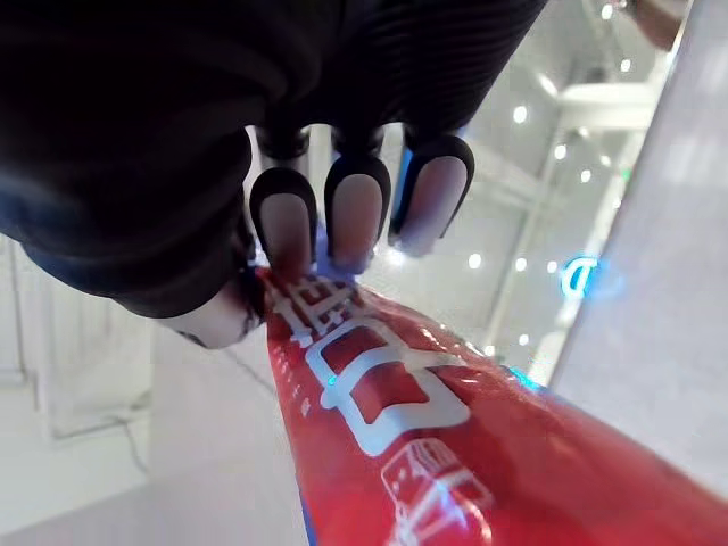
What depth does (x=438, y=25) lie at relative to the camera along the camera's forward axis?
0.068 meters

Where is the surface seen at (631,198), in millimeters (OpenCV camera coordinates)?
(353, -109, 440)

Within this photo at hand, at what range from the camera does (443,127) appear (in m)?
0.084

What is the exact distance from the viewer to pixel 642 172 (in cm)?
43.1

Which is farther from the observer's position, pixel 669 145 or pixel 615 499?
pixel 669 145

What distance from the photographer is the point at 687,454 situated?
40.4 centimetres

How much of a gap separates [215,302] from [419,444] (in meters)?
0.061

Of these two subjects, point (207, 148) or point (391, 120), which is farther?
point (391, 120)

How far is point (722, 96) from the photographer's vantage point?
37.3cm

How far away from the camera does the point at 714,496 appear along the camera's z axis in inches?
2.37

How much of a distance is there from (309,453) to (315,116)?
83mm

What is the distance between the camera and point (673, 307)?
414 mm

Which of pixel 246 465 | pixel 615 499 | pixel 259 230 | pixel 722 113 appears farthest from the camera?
pixel 246 465

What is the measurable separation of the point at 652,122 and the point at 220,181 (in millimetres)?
560

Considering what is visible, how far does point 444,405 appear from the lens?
7.0 centimetres

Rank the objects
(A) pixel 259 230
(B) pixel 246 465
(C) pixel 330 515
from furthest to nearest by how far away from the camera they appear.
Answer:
1. (B) pixel 246 465
2. (A) pixel 259 230
3. (C) pixel 330 515

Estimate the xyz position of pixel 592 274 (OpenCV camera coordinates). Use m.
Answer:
(0.326, -0.012, 0.476)

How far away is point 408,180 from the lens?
3.62 inches

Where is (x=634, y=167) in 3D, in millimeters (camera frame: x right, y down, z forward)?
(353, -147, 437)

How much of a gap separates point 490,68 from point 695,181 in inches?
19.28

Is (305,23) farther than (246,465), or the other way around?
(246,465)

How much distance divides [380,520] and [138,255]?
66mm

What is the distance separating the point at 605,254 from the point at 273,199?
20.33 inches
